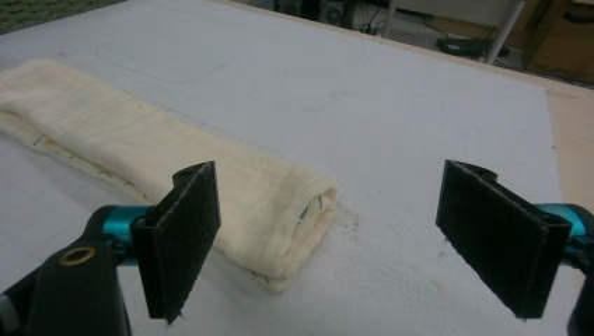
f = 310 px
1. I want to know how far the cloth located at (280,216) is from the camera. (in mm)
170mm
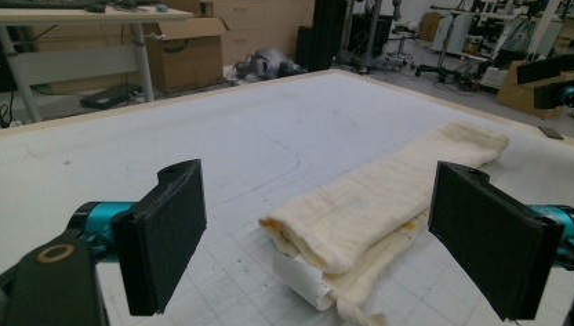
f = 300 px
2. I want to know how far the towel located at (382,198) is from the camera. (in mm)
238mm
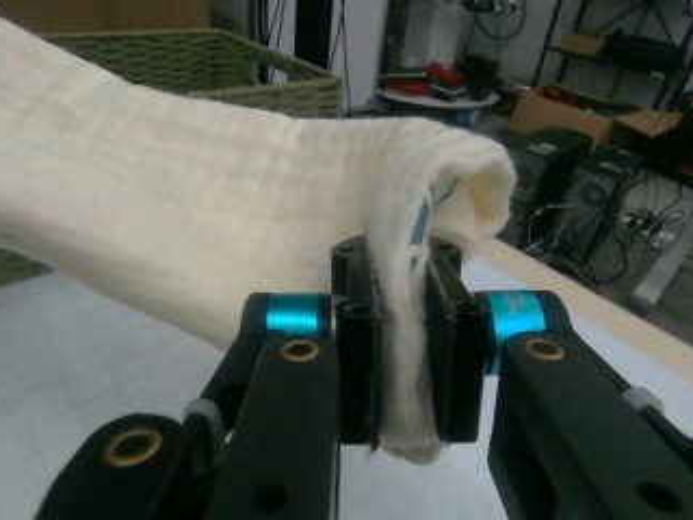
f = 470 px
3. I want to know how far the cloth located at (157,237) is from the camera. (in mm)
148mm
